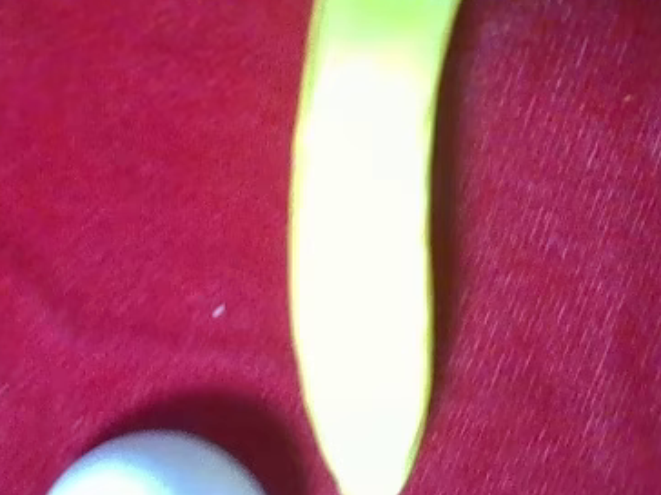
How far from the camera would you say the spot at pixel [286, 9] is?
266 millimeters
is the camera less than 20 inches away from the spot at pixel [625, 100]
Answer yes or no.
yes
